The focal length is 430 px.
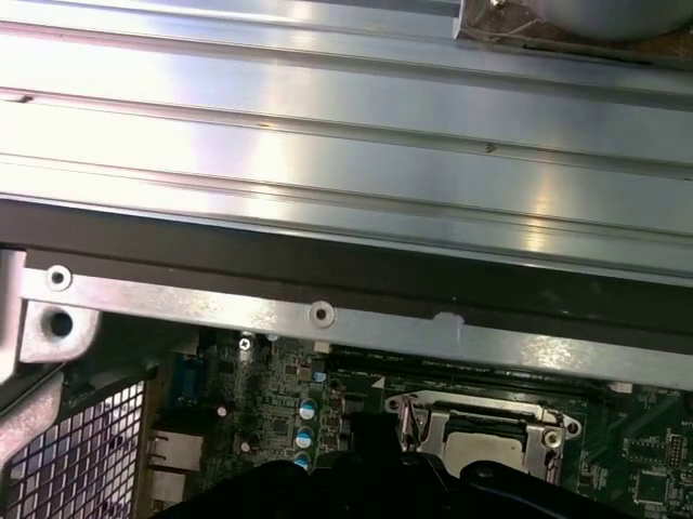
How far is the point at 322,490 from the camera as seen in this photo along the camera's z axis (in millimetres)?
106

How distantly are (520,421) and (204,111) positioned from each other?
0.805 feet

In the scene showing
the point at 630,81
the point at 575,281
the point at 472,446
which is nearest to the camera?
the point at 575,281

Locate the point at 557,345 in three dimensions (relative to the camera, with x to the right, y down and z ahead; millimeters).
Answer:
(38, 15, 77)

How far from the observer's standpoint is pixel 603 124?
0.248 metres

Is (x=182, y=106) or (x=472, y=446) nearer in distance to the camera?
(x=472, y=446)

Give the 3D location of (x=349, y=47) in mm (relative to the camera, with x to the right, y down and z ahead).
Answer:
(3, -128, 252)

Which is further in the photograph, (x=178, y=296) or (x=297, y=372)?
(x=297, y=372)

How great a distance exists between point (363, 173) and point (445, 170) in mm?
48

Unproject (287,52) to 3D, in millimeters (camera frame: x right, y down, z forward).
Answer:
(-33, -125, 251)

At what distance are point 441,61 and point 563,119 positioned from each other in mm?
79

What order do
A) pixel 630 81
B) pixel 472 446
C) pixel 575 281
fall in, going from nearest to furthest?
1. pixel 575 281
2. pixel 472 446
3. pixel 630 81

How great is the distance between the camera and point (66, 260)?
8.1cm

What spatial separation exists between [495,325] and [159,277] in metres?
0.062

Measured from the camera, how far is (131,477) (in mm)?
191

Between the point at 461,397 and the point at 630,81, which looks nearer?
the point at 461,397

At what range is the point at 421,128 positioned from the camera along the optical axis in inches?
9.88

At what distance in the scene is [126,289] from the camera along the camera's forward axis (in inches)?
3.16

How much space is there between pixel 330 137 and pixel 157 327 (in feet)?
0.506

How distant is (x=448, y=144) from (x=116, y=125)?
197mm

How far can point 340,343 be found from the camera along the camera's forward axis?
79mm

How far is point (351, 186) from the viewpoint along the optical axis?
251 millimetres

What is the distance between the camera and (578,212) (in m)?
0.247
